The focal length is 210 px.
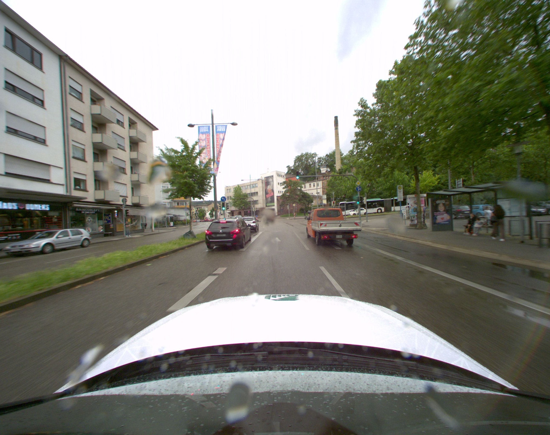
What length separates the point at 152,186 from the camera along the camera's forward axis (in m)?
31.6

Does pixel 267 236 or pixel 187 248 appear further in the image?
pixel 267 236

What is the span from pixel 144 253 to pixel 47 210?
618 inches

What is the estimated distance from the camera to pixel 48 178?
1659cm

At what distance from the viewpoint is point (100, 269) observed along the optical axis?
577cm

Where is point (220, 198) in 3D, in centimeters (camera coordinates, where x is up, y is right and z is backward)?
(192, -630, -2234)

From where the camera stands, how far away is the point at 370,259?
7.19 m

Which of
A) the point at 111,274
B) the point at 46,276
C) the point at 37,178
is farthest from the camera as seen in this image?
the point at 37,178

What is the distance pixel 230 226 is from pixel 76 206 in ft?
62.2

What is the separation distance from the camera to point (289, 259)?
7457mm

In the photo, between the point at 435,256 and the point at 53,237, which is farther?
the point at 53,237

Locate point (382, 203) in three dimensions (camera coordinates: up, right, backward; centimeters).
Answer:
(282, 2272, -4531)

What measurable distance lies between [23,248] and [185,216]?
3652 centimetres

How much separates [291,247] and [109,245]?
13390 mm

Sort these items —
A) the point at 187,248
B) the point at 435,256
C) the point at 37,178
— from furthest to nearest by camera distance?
the point at 37,178 > the point at 187,248 > the point at 435,256

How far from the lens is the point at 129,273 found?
598 centimetres

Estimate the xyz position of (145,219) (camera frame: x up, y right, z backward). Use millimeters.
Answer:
(-723, -30483, -47147)

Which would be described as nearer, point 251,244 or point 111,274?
point 111,274

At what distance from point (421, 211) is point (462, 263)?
11771 millimetres

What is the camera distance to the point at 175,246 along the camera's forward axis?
10.0 meters

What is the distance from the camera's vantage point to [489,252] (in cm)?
718

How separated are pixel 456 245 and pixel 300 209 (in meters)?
58.0

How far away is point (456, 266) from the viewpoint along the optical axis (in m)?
5.97
